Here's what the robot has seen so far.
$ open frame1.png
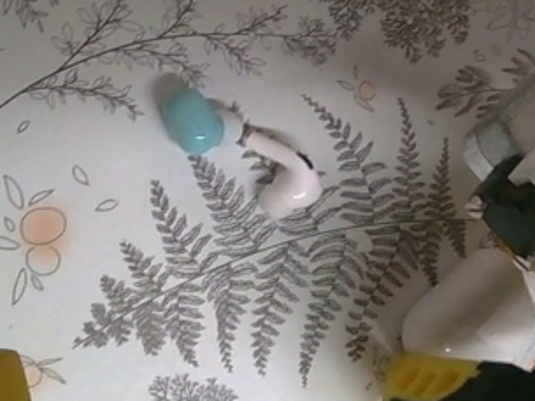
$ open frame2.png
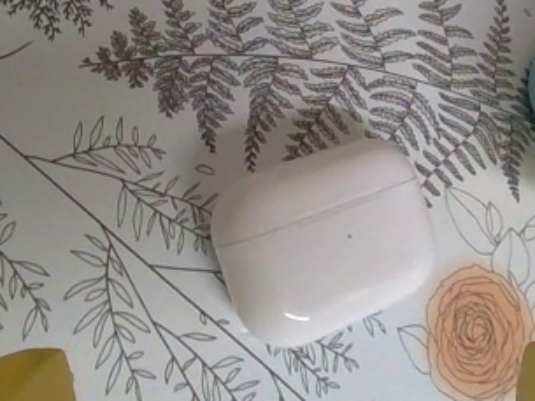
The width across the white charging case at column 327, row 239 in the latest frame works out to 0.057 metres.
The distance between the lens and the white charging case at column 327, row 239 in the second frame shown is 0.169 metres.
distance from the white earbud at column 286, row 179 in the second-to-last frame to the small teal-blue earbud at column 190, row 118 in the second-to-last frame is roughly 0.041 metres
